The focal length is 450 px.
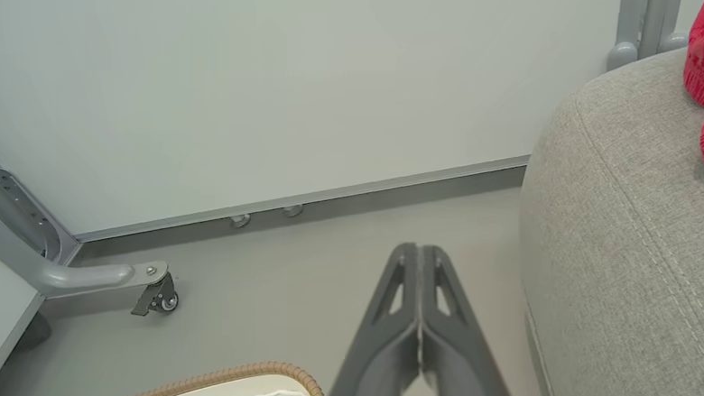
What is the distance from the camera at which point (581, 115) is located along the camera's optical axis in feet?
1.074

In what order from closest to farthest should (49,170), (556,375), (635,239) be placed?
(635,239) → (556,375) → (49,170)

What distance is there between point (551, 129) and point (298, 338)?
455mm

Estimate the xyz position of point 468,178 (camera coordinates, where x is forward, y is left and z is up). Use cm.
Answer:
(80.4, -21.8, 3.7)

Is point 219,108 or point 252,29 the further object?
point 219,108

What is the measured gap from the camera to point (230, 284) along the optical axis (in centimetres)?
76.5

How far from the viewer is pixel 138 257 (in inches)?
35.28

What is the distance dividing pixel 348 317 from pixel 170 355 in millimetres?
280

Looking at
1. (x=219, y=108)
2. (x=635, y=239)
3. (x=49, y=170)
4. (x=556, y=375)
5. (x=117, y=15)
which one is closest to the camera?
(x=635, y=239)

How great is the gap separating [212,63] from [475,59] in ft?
1.180

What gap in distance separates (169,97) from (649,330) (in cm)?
65.4

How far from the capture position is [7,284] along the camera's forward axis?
70.0 centimetres

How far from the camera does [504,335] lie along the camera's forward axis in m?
0.550

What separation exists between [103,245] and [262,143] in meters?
0.480

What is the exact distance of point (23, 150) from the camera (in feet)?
2.435

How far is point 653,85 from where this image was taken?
0.297 metres

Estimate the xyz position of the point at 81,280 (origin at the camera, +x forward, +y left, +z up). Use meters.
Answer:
(0.735, 0.425, -0.133)

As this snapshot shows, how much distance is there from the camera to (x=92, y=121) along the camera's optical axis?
2.304 ft

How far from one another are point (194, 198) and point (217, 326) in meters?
0.225

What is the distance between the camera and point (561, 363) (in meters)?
0.302

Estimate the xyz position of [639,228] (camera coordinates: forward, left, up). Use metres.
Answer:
(0.232, -0.163, -0.017)

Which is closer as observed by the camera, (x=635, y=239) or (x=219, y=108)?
(x=635, y=239)
